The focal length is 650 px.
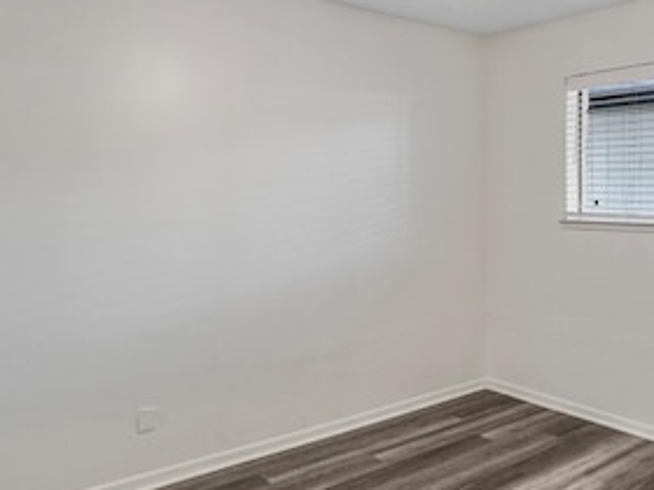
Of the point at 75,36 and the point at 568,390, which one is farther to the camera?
the point at 568,390

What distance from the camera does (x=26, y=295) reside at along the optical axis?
2.99m

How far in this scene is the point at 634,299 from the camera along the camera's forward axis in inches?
135

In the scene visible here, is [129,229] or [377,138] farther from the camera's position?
[377,138]

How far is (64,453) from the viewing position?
3.12 meters

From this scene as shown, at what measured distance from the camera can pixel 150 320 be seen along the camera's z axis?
3.26 meters

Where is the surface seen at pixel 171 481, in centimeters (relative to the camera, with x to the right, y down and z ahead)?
(-68, 109, 334)

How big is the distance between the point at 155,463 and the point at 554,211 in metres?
2.54

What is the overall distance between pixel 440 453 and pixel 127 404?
1.51 meters

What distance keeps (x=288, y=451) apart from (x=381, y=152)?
1.72 metres

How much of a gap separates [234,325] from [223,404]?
393mm

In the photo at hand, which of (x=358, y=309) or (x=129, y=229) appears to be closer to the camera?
(x=129, y=229)

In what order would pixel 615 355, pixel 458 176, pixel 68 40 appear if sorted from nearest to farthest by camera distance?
pixel 68 40 < pixel 615 355 < pixel 458 176

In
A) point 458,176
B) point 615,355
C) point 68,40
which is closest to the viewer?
point 68,40

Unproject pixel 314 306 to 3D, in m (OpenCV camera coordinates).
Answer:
(-0.04, 0.33, 3.70)

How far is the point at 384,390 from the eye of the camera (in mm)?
4000

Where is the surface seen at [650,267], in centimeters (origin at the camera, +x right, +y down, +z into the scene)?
(177, 13, 333)

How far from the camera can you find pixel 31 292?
3002 mm

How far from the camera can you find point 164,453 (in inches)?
132

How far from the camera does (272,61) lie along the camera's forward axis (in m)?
3.49

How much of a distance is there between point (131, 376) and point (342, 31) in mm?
2076

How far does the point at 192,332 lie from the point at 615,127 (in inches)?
102

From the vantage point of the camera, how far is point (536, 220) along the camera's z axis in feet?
13.1
